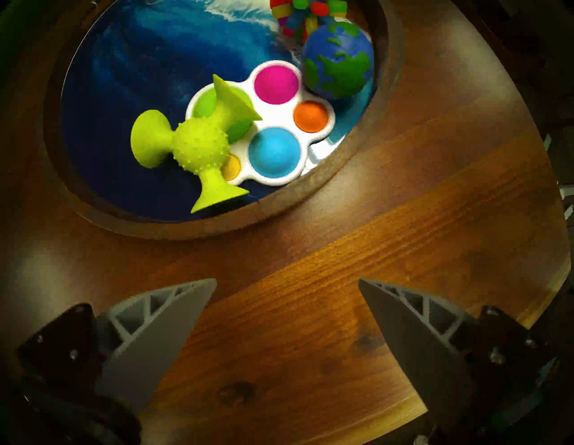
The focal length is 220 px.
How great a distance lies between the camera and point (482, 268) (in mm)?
222

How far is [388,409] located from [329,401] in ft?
0.253

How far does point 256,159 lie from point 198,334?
0.619 feet

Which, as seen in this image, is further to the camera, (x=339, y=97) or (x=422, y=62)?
(x=422, y=62)

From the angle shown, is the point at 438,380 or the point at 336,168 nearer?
the point at 438,380

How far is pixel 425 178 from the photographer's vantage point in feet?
0.729

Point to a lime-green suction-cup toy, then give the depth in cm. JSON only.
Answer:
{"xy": [198, 145], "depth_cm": 15.5}

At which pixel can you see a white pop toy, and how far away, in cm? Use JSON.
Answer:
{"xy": [280, 123], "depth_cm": 20.0}

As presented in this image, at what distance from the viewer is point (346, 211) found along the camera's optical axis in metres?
0.221

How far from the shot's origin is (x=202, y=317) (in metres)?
0.219

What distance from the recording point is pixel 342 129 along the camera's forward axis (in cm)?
20.6

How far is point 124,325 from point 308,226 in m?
0.176

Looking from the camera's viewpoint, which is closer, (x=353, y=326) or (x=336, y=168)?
(x=336, y=168)

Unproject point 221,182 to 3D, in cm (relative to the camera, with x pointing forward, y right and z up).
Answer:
(16.9, -5.1, 3.2)

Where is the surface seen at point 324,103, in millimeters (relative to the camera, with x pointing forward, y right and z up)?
(201, 36, 116)

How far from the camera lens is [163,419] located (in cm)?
21.7

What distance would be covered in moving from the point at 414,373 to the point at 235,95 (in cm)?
18.8

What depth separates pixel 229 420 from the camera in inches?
8.58

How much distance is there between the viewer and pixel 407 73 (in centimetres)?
22.2
